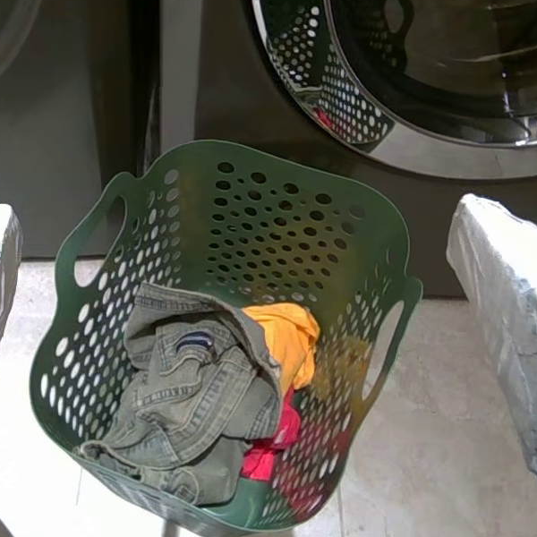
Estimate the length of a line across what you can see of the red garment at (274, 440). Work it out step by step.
True size ≈ 10.9 cm
Edge pixels: (250, 478), (295, 410)
Size in the image = √((295 − 250)² + (478 − 410)²) = 82 px
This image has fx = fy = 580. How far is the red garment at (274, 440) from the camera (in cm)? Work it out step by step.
Distance from the camera = focal length × true size ÷ size in the image = 580 × 10.9 ÷ 82 = 77.1 cm
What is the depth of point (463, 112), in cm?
60.9
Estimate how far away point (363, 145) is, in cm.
62.8
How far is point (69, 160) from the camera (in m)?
0.738
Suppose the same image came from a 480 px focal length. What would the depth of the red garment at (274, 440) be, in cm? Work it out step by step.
Distance from the camera = focal length × true size ÷ size in the image = 480 × 10.9 ÷ 82 = 63.8 cm
